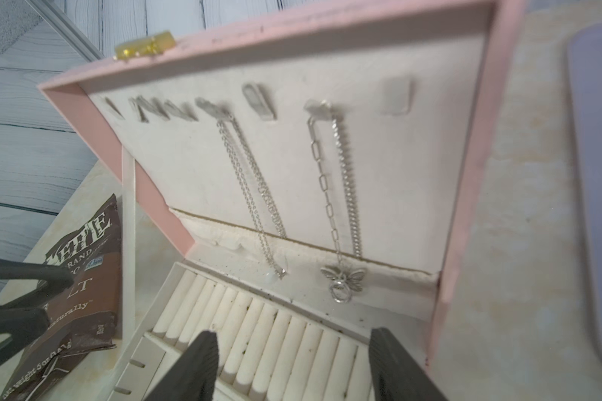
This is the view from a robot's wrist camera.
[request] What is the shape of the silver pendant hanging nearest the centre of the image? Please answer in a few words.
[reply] Winged, like a butterfly or bee
[request] What tool-frame translation puts the tip on the open lid @ (325, 38)? Roughly is fine. Answer in a sentence.
[reply] Move 0.01 m to the right, 0.09 m up and 0.03 m forward.
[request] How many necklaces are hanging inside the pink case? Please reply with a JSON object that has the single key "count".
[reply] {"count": 2}
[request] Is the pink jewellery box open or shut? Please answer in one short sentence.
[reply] The pink jewellery box is open.
[request] Going by the picture from the wrist, should the gripper shift up or shift down to point at the hook @ (212, 109)? Tell me briefly.
[reply] I'd say up.
[request] How far to the left or right of where the gripper is pointing is the hook @ (212, 109)? Roughly is fine. Tell me briefly.
[reply] Should be 0.04 m to the left.
[request] After a 0.03 m push forward along its pointing axis, is the end effector still shy of the hook @ (212, 109)?
[reply] yes
